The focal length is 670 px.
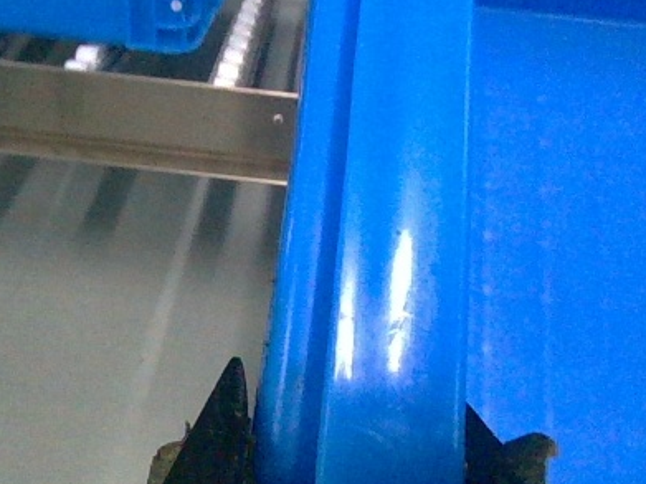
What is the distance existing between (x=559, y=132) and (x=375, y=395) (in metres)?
0.228

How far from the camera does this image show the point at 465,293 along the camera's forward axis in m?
0.082

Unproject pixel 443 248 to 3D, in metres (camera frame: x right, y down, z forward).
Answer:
(0.014, 0.001, 0.079)

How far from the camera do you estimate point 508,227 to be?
0.842ft

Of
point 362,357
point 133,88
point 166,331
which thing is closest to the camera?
point 362,357

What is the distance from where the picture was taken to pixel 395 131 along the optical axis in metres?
0.082

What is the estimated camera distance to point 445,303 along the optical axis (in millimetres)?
77

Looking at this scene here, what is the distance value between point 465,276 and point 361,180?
0.68 inches

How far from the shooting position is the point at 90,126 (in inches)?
24.96

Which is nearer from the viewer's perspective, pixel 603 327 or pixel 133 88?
pixel 603 327

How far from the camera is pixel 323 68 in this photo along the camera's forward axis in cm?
9.2

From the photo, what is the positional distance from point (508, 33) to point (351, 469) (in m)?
0.256

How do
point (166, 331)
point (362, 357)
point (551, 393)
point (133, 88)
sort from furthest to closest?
1. point (166, 331)
2. point (133, 88)
3. point (551, 393)
4. point (362, 357)

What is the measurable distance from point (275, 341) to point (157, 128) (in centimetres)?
58.7

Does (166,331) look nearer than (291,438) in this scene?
No

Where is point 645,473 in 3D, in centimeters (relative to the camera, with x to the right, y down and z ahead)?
(10.6, 7.7, 22.7)

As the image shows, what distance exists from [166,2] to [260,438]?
631mm

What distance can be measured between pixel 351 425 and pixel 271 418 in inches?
0.45

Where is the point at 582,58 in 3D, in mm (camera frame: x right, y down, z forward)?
(109, -78, 287)

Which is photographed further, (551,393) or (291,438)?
(551,393)

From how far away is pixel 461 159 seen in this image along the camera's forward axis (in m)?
0.083

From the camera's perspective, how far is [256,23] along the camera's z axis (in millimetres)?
808

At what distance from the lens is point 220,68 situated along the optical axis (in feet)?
2.222
